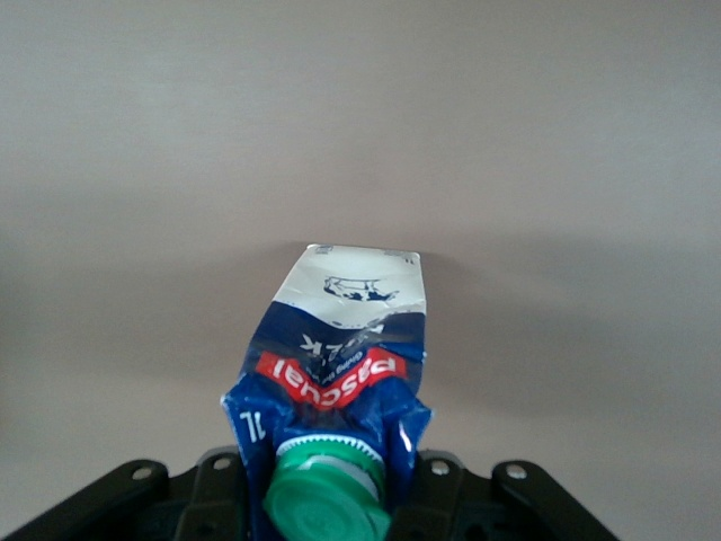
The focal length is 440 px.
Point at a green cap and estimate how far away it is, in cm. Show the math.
Location: (326, 502)
Endpoints: (268, 490), (377, 490)
Size in the image = 377 - 268 = 109 px
Physical size ~ 2.7 cm
Distance = focal length * physical size / size in the image = 440 * 2.7 / 109 = 10.9 cm
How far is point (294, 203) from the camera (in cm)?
32.1
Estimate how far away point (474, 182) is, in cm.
31.1
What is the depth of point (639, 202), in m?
0.308
